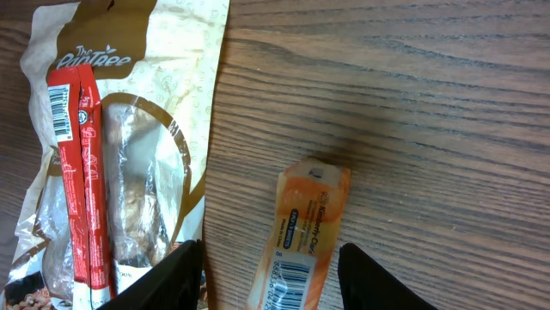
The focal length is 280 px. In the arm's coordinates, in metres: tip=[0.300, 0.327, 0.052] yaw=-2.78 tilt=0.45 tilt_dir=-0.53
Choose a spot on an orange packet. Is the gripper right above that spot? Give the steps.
Orange packet: pixel (305, 245)
Going straight down, the gripper lands at: (275, 251)
Offset right in the image ≈ 0.011 m
Offset up in the image ≈ 0.002 m
Image right, in the arm's axes = (cos(yaw), sin(yaw)) = (cos(-2.78), sin(-2.78)) = (-0.935, -0.354)
Image up, in the arm's axes = (-sin(yaw), cos(yaw)) = (0.354, -0.935)
Move = offset right × image right + offset up × image up = 0.011 × (-0.935, -0.354) + 0.002 × (0.354, -0.935) = (-0.010, -0.006) m
Goal = tip + move = (0.300, 0.327) + (-0.010, -0.006) = (0.290, 0.321) m
Length of the move = √((-0.010)² + (-0.006)²) = 0.012 m
Lined up (within 0.02 m)? 0.012 < 0.02, so yes
